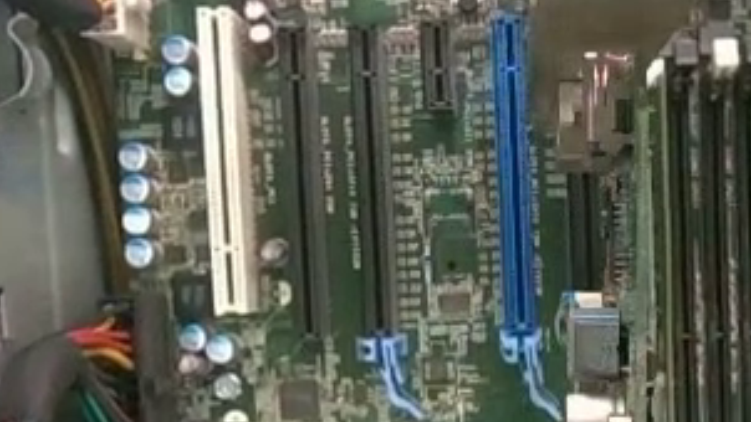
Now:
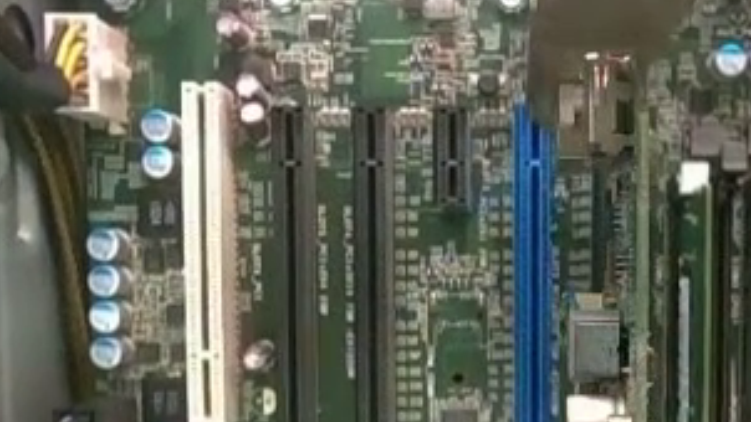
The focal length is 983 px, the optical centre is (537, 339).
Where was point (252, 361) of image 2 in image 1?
[268, 254]
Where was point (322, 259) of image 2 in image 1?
[326, 164]
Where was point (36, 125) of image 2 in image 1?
[71, 48]
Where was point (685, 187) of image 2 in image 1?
[646, 87]
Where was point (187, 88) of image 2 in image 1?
[202, 12]
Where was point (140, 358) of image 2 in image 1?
[168, 259]
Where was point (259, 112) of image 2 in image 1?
[266, 33]
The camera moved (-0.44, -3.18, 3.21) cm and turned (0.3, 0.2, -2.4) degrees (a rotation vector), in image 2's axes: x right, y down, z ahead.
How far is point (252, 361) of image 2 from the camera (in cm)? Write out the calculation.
Match in image 1: (268, 254)
Lens distortion: small
Corrected for the turn = (268, 254) rotated by (-0.3, -0.2, 2.4) degrees = (268, 248)
Parallax in y = 248 - 361 = -113 px
Pixels from centre = 248 - 339 = -91 px
Depth = (focal length * move down - pixels from centre * move ahead) / parallax = (983 * (-3.18) - (-91) * 3.21) / (-113) = (-3125.94 - (-292.11)) / (-113) = -2833.83 / (-113) = 25.1 cm
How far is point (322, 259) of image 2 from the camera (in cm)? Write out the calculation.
Match in image 1: (326, 164)
Lens distortion: small
Corrected for the turn = (326, 164) rotated by (-0.3, -0.2, 2.4) degrees = (330, 160)
Parallax in y = 160 - 259 = -99 px
Pixels from centre = 160 - 339 = -179 px
Depth = (focal length * move down - pixels from centre * move ahead) / parallax = (983 * (-3.18) - (-179) * 3.21) / (-99) = (-3125.94 - (-574.59)) / (-99) = -2551.35 / (-99) = 25.8 cm
